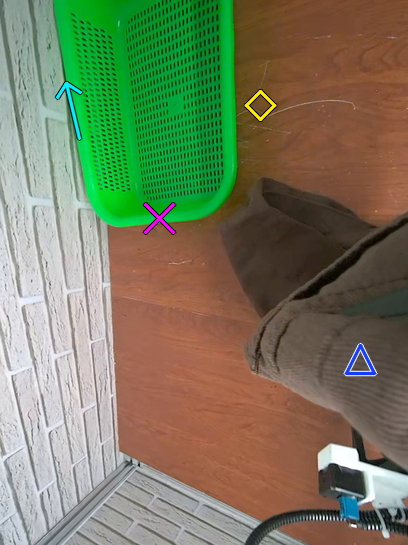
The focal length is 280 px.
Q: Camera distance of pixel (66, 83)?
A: 57.3 centimeters
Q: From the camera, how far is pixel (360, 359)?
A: 6.7 centimeters
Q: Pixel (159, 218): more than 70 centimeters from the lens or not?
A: Nope
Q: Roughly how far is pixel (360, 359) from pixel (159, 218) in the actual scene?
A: 43.9 centimeters
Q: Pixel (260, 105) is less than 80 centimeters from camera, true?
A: Yep
